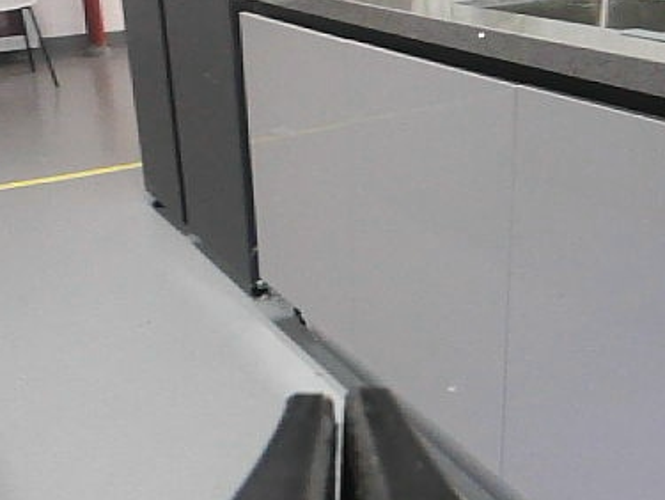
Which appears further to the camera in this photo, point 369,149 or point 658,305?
point 369,149

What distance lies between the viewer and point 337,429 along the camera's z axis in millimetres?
117

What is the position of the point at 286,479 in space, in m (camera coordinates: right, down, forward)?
(-0.005, 0.025, 0.095)

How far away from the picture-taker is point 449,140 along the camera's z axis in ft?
4.323

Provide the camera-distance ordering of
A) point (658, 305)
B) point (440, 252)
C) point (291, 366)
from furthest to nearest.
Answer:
point (291, 366) → point (440, 252) → point (658, 305)

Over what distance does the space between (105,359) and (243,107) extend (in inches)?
25.74

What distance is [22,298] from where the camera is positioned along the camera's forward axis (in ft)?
7.509

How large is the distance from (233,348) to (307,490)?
6.389ft

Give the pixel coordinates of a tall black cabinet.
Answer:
(187,27)

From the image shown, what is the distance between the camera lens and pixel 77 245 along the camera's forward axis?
263.6 cm

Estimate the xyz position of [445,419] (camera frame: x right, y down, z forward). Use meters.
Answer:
(0.196, 0.293, 1.521)

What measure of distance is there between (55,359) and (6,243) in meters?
0.796

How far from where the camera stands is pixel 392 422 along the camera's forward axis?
0.112 m

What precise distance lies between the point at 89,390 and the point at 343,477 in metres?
1.836

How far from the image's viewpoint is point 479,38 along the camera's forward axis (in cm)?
118.1

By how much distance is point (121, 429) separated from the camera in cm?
170.5

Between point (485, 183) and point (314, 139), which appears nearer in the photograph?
point (485, 183)

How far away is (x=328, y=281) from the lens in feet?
5.987
